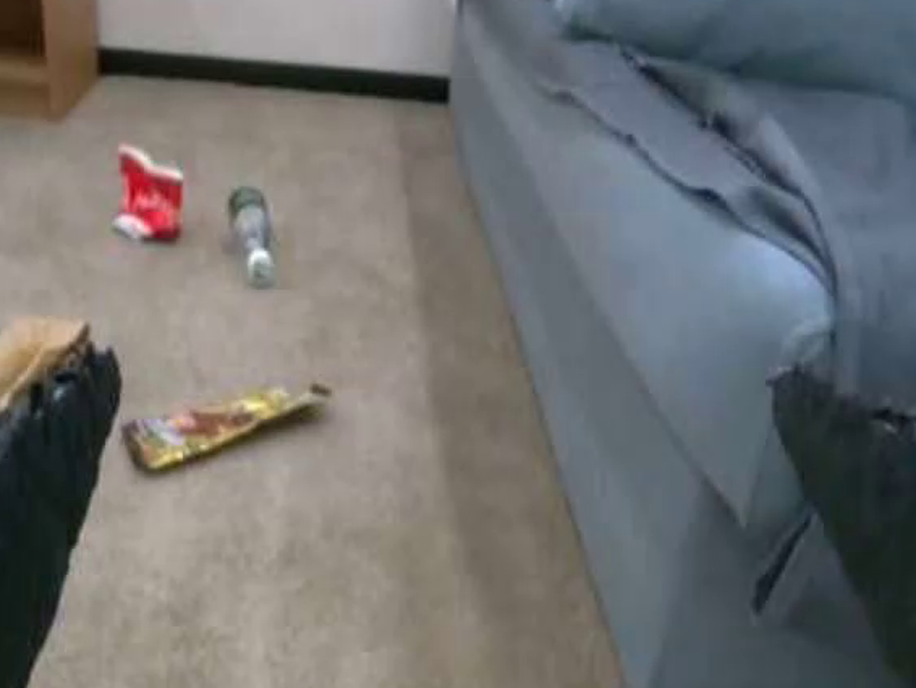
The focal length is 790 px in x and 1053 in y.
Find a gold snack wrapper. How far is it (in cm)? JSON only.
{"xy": [159, 442], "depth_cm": 79.5}
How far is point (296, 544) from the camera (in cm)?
72.8
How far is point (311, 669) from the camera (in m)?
0.624
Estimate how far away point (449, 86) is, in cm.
188.7
